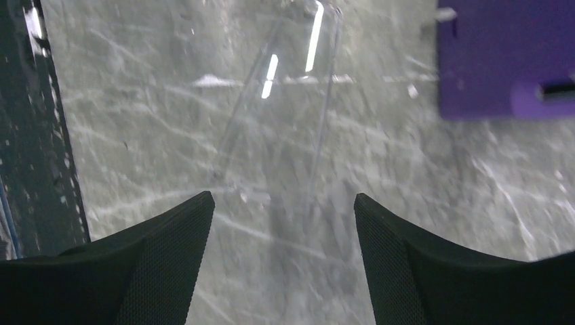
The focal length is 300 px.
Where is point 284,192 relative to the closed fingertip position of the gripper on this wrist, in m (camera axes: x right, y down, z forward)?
(-0.001, 0.005, 0.074)

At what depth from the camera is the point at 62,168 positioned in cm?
23.0

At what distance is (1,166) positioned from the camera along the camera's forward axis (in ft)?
0.759

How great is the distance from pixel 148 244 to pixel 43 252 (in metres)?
0.245

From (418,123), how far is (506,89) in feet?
0.224

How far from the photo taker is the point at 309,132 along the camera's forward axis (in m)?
0.211

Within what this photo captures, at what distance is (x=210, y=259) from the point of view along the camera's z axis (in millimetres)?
242

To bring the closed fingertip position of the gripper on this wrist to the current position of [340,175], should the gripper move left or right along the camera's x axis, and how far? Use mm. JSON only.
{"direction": "right", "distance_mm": 41}

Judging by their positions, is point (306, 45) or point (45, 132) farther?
point (45, 132)

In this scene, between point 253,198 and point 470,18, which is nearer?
point 470,18

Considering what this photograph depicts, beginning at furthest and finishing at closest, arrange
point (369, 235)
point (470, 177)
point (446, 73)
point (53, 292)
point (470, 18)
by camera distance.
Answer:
point (470, 177) > point (446, 73) > point (470, 18) > point (369, 235) > point (53, 292)

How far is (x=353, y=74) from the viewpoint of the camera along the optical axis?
19.9cm

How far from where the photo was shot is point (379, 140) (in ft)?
0.686

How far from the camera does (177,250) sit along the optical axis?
10.5 centimetres

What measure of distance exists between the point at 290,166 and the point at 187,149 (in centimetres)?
7.8

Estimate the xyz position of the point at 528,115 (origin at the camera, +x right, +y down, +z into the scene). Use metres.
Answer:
(0.111, -0.022, 0.137)

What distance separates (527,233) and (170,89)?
28.5 cm

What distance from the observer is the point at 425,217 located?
22.1cm

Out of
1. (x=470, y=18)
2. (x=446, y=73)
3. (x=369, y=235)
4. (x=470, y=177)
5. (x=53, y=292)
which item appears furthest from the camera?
(x=470, y=177)

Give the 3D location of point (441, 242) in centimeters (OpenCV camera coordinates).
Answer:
(4.2, 2.3, 8.4)

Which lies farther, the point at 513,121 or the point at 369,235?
the point at 513,121

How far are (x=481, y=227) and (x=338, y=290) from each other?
12.0cm

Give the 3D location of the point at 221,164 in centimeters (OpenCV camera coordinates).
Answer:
(-5.4, 0.3, 22.1)

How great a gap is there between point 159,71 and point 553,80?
0.225 m

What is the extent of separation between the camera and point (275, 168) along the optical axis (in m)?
0.219

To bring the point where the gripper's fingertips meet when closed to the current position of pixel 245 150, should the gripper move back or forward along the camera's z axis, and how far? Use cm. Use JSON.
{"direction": "forward", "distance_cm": 6.8}

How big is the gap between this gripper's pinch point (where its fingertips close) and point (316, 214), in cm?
8.4
